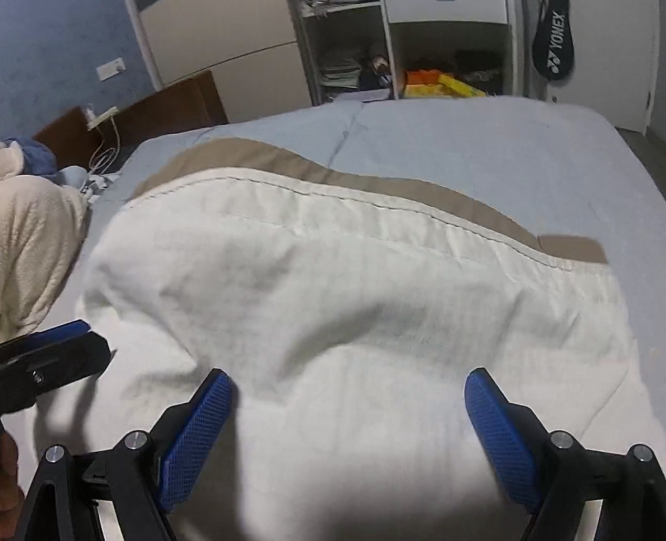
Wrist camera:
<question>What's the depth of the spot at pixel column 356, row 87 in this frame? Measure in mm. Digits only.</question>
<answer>1519</answer>
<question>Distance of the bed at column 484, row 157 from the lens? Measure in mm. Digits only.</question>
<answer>476</answer>
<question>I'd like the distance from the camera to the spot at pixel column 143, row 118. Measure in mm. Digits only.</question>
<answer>1048</answer>
